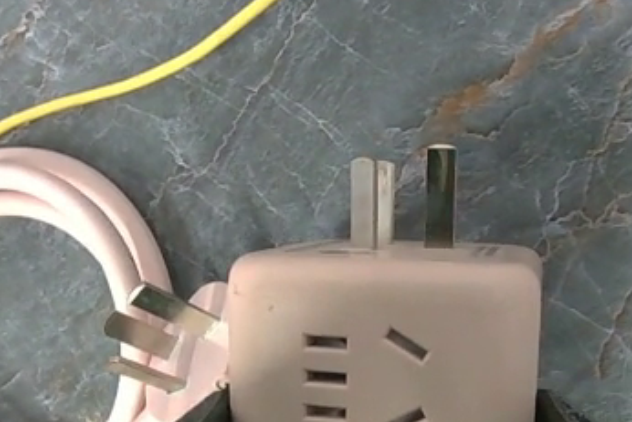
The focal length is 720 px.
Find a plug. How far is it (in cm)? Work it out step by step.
Position in the image: (384, 353)
Edges: (231, 350), (535, 365)
Span in the image = √((535 - 231)² + (365 - 350)²) = 304 px
Real span ≈ 5.3 cm
Depth = focal length × real span / span in the image = 720 × 5.3 / 304 = 12.6 cm
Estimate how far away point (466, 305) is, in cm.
11.7
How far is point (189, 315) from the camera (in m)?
0.161
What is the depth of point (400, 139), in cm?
17.4
